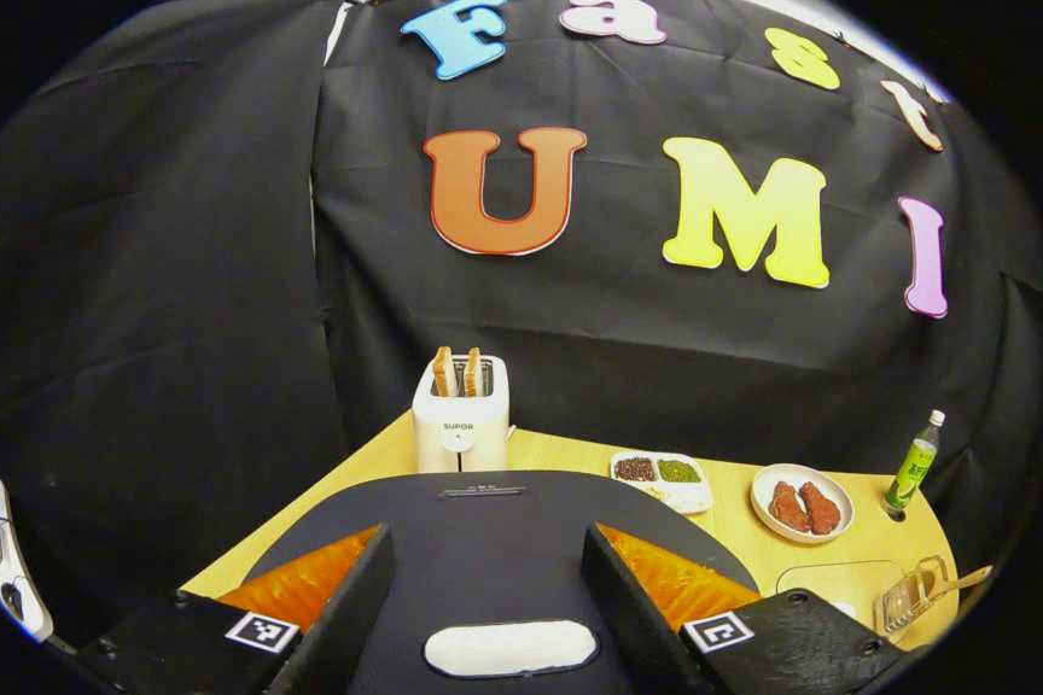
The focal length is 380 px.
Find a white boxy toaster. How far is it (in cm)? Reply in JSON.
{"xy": [458, 421], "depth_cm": 42.4}
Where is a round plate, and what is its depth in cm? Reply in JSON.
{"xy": [790, 473], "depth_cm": 50.3}
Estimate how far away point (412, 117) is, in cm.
60.7
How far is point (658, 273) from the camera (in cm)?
62.5
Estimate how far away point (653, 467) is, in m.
0.564
